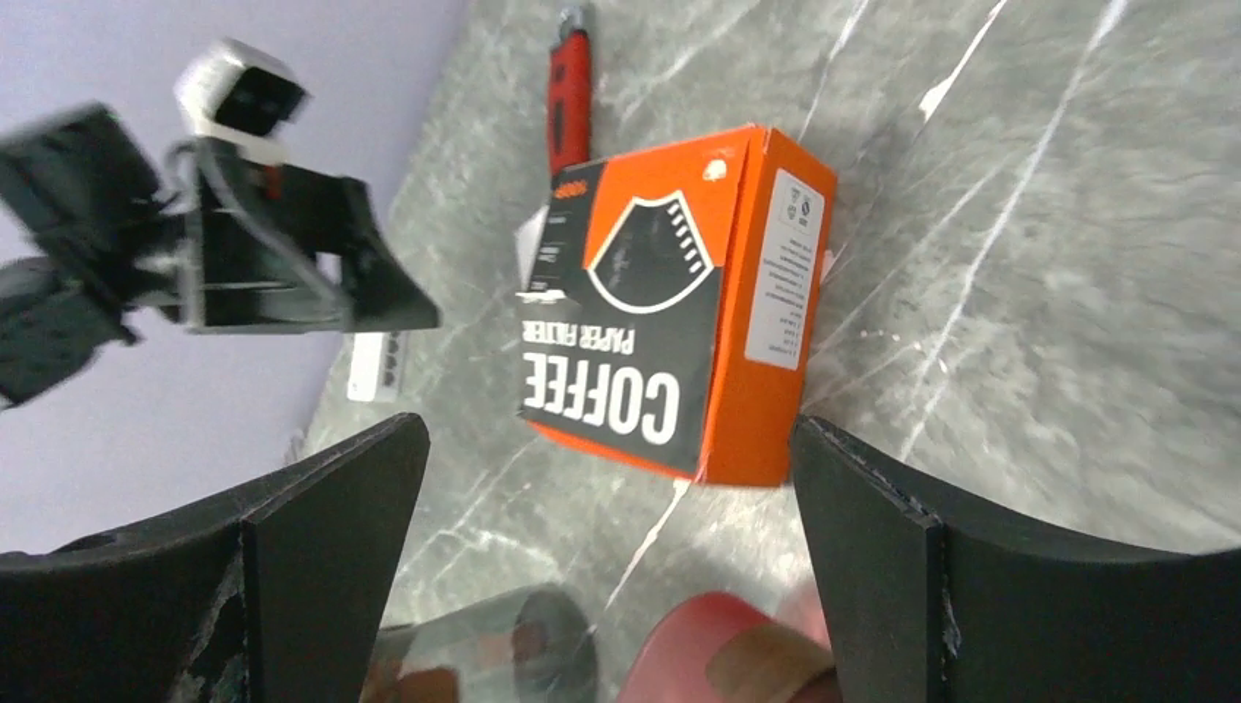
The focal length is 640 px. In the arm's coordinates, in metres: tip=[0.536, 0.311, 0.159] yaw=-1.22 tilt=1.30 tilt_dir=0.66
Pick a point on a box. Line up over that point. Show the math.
Box: at (669, 293)
Spot straight below the gripper: (884, 469)
Offset right in the image ~ -0.050 m
Offset up in the image ~ 0.068 m
Image right, in the arm's axes = (cos(yaw), sin(yaw)) = (cos(-1.22), sin(-1.22)) = (0.344, -0.939)
Image up, in the arm's axes = (-sin(yaw), cos(yaw)) = (0.939, 0.344)
Move = offset right * image right + offset up * image up = -0.050 * (0.344, -0.939) + 0.068 * (0.939, 0.344) = (0.047, 0.070) m
Target = tip + move = (0.536, 0.311) + (0.047, 0.070) = (0.583, 0.381) m
Length of the move = sqrt(0.047**2 + 0.070**2) = 0.084 m
Lined up before the move (within 0.02 m)? 0.084 >= 0.02, so no
